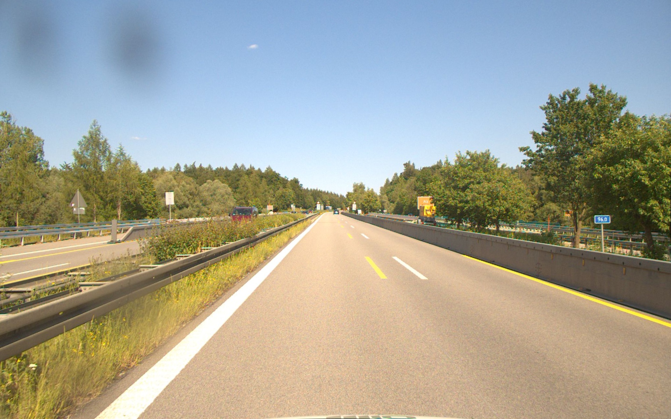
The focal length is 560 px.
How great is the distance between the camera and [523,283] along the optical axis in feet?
38.5

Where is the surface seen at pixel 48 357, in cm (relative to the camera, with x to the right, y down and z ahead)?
(-262, 129, 506)

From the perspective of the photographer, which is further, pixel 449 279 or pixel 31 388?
pixel 449 279

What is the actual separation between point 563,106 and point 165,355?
27.3 meters

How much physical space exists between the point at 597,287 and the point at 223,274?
707 centimetres

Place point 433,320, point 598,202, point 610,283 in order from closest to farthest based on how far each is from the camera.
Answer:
point 433,320 → point 610,283 → point 598,202

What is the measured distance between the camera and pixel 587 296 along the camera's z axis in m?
9.97

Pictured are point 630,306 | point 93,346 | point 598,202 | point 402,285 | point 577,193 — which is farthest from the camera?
point 577,193

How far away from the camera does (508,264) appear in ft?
50.2

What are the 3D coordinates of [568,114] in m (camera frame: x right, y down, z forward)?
(11.41, -4.38, 28.29)

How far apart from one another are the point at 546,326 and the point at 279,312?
3.77 m

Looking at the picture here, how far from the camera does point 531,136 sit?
29.2 meters

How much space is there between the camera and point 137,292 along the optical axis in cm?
671

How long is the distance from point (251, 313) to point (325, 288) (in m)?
2.78

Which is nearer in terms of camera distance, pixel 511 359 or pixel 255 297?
pixel 511 359

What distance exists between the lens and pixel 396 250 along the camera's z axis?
20.9 m

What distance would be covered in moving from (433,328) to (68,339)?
167 inches

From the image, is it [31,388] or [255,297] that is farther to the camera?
[255,297]

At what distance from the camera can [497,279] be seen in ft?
40.6

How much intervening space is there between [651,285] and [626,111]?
821 inches

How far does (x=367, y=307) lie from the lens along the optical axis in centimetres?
871

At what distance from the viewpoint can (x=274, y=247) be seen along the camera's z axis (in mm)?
21016

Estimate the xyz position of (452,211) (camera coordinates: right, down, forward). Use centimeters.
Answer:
(1020, 48, 5157)
